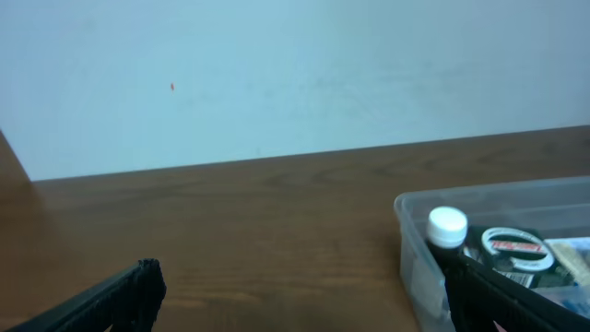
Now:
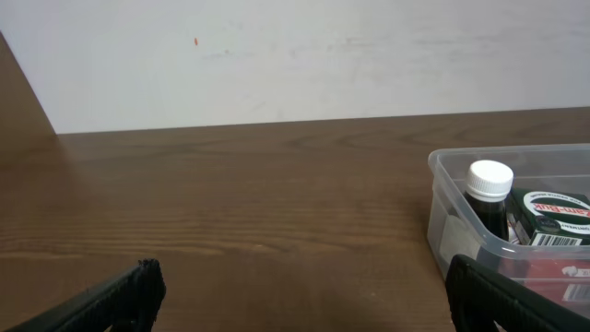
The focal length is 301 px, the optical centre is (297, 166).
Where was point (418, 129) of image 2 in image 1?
[391, 160]
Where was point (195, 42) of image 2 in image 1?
[172, 87]
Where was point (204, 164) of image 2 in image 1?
[184, 208]
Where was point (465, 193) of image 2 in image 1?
[426, 239]
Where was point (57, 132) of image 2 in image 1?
[32, 179]
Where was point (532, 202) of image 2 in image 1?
[489, 240]
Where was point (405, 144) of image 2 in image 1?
[378, 176]
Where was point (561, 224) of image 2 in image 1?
[515, 261]
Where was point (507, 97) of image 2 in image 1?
[470, 125]
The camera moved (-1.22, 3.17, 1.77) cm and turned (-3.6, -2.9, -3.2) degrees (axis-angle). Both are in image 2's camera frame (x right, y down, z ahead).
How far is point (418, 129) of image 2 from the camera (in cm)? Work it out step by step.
In image 1: (391, 160)
Lens distortion: small
Without the rotation = (391, 160) rotated by (3.6, 2.9, 3.2) degrees = (409, 147)
Parallax in y = 147 - 129 = 18 px
Pixels from centre = 147 - 166 = -19 px
Depth = (focal length * move down - pixels from centre * move ahead) / parallax = (301 * 3.17 - (-19) * 1.77) / 18 = (954.17 - (-33.63)) / 18 = 987.8 / 18 = 54.9 cm
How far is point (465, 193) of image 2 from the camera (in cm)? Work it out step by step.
In image 1: (426, 239)
Lens distortion: small
Without the rotation = (426, 239) rotated by (3.6, 2.9, 3.2) degrees = (439, 228)
Parallax in y = 228 - 193 = 35 px
Pixels from centre = 228 - 166 = 62 px
Depth = (focal length * move down - pixels from centre * move ahead) / parallax = (301 * 3.17 - 62 * 1.77) / 35 = (954.17 - 109.74) / 35 = 844.43 / 35 = 24.1 cm
